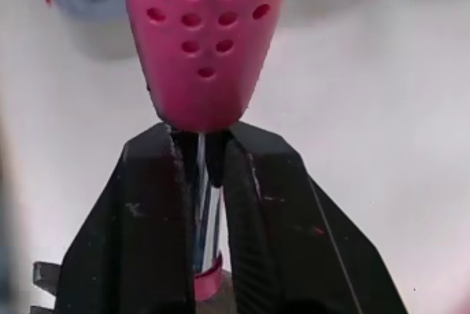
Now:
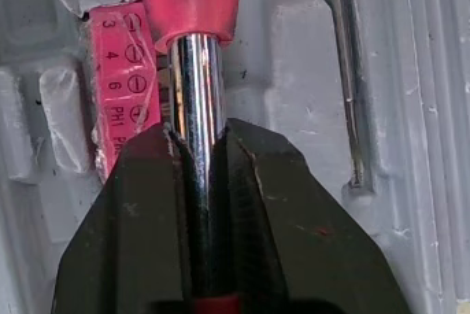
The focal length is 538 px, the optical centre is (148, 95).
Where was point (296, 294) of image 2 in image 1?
on the gripper
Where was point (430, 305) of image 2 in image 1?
out of view
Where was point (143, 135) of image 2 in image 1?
on the gripper
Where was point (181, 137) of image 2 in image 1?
on the gripper
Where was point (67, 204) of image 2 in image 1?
out of view
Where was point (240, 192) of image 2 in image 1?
on the gripper
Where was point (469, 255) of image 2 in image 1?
out of view
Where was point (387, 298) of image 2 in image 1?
on the gripper
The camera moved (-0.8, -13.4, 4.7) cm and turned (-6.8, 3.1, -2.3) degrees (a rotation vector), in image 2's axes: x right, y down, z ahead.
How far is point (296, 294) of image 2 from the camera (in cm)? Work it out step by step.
Same point in image 1: it moves with the camera, so can't triangulate
Estimated depth ~ 5.7 cm
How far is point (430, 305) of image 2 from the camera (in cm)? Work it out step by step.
Same point in image 1: out of view, so can't triangulate
Estimated depth ~ 13.7 cm
